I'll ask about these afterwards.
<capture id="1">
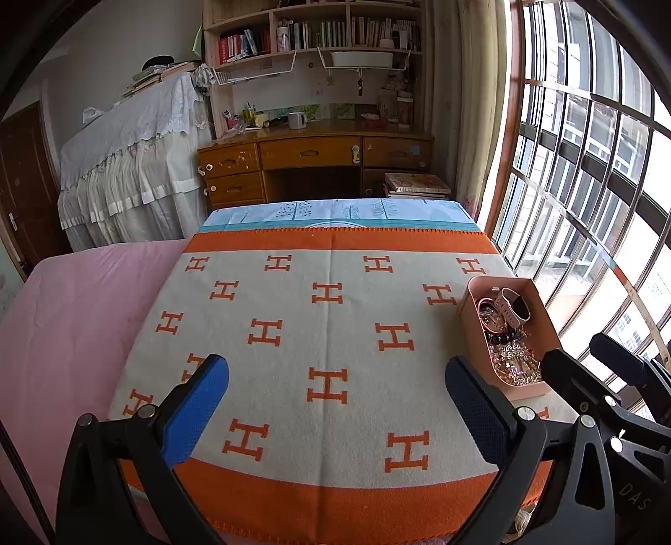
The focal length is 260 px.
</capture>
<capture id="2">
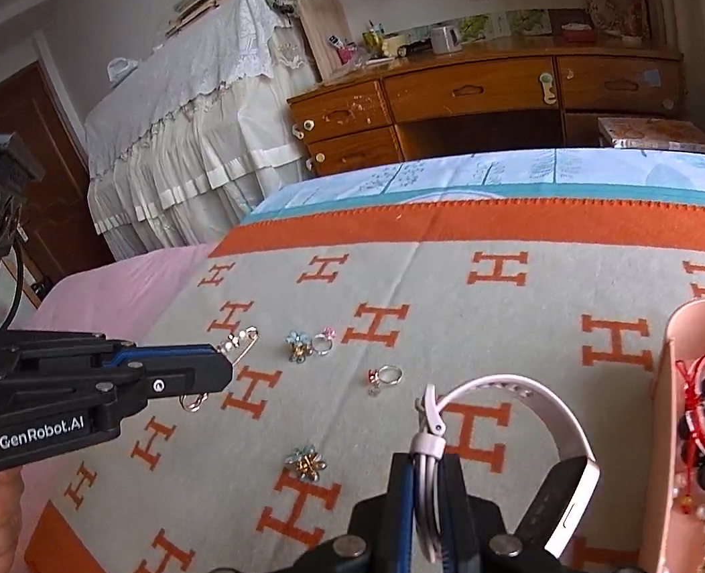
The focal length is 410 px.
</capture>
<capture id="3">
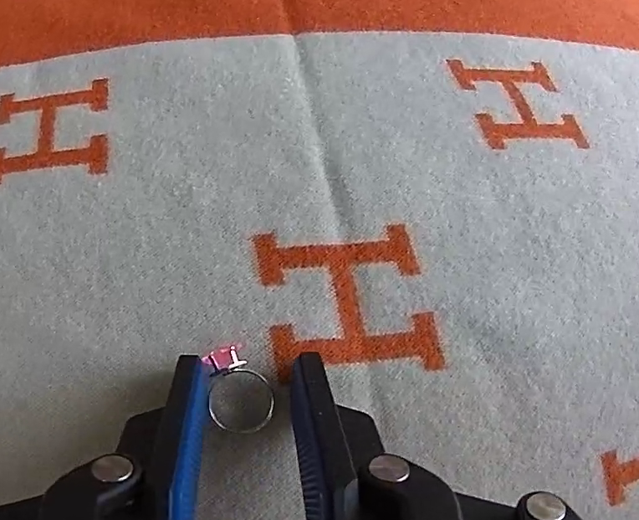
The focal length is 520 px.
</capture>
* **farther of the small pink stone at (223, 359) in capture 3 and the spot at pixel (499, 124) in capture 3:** the spot at pixel (499, 124) in capture 3
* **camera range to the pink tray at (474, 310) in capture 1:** 0.298 m
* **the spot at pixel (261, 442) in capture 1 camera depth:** 0.233 m
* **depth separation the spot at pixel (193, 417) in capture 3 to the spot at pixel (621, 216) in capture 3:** 0.068 m
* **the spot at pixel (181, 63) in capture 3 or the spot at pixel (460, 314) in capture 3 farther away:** the spot at pixel (181, 63) in capture 3
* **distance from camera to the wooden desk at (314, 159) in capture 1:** 1.129 m
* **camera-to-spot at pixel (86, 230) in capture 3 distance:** 0.142 m
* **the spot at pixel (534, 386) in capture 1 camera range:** 0.209 m
